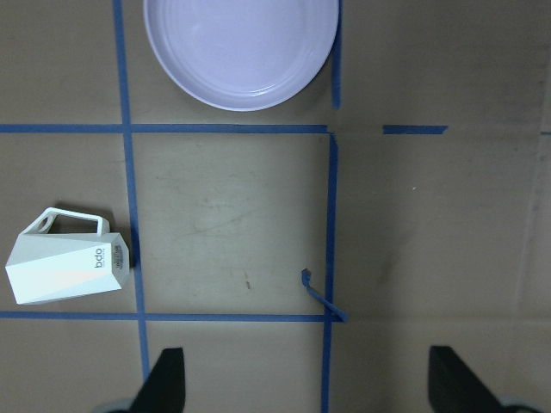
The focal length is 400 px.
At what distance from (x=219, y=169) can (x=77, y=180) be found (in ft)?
0.556

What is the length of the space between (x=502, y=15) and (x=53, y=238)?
21.59 inches

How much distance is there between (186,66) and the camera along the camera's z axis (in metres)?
0.433

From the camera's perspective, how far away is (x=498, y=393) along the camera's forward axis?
53.4cm

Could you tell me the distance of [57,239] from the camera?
17.34 inches

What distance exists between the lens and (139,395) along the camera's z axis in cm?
11.3

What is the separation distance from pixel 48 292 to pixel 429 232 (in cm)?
44.1

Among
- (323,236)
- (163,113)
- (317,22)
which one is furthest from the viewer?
(323,236)

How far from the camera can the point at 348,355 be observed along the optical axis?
0.523 meters

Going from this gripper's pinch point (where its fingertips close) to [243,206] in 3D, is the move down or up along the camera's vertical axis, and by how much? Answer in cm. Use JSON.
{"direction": "up", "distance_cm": 5.7}

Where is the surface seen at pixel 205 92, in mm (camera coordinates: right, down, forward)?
(-81, -124, 435)

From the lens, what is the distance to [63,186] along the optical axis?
1.562 ft

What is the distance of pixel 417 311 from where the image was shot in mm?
508

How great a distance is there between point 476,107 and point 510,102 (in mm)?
39

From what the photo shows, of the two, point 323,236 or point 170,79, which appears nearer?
point 170,79

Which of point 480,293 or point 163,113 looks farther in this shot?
point 480,293

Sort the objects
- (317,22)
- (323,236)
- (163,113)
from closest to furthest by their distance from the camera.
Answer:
(317,22)
(163,113)
(323,236)

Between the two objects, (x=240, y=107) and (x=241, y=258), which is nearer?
(x=240, y=107)

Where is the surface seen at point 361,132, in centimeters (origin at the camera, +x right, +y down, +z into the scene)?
(9.4, -8.4, 45.9)

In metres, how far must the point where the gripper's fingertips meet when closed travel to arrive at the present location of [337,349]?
0.389

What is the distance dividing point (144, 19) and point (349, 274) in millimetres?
379

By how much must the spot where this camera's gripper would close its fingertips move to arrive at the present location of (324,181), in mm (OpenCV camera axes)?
(41, -87, 311)

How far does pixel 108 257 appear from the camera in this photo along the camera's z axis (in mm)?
435

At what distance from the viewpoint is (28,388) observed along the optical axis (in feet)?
1.772

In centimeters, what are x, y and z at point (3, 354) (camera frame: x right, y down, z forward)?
(-36.9, 20.0, 52.9)

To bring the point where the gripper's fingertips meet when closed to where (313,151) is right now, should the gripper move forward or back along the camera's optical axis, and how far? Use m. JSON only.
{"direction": "forward", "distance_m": 0.303}
